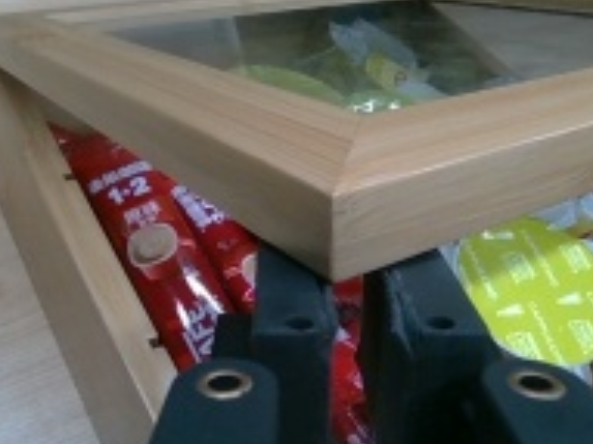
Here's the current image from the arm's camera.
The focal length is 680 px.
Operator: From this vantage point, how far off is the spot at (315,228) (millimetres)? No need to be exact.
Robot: 84
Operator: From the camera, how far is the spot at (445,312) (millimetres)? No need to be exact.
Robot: 78
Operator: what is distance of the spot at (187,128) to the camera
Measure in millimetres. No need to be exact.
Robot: 107
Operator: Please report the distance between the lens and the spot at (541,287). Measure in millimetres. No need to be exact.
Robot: 208
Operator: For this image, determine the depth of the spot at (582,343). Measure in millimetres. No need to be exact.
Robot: 200
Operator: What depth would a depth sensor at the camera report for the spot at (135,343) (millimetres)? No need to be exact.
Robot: 179
